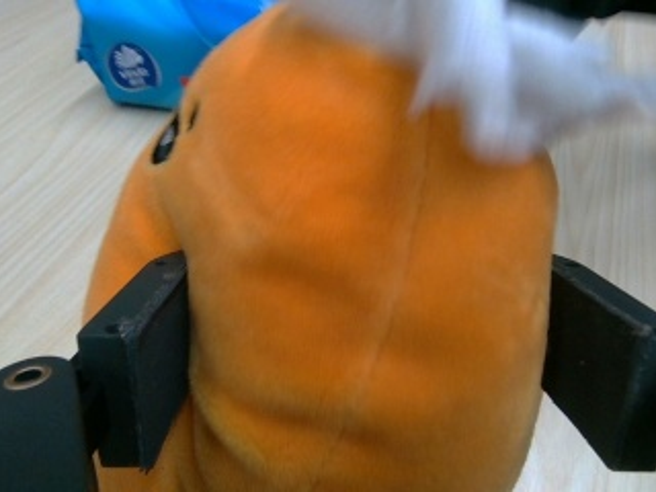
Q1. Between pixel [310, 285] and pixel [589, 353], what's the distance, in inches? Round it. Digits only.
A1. 2

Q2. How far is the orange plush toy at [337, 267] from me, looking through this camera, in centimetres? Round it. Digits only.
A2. 6

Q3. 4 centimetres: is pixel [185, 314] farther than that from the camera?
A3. Yes.

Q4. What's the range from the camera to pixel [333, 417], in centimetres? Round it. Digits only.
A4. 7

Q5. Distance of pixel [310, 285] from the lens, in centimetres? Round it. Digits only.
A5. 7

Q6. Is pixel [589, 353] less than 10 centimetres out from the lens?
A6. Yes.

